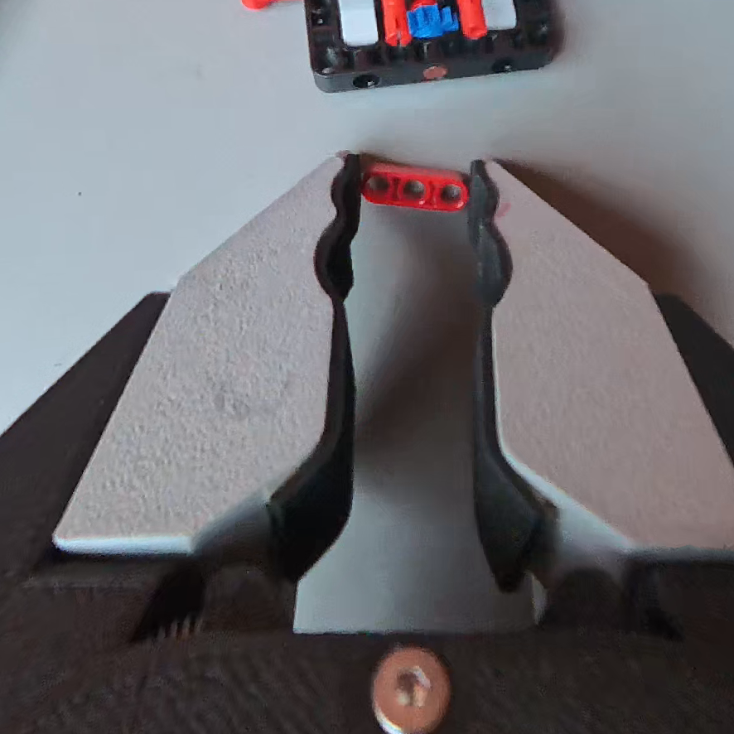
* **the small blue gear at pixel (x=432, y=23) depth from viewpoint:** 14 cm
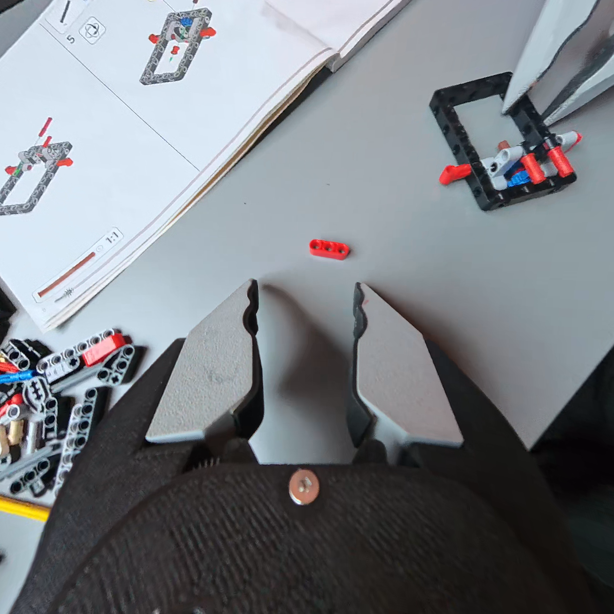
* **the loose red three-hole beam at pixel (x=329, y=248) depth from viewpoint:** 16 cm
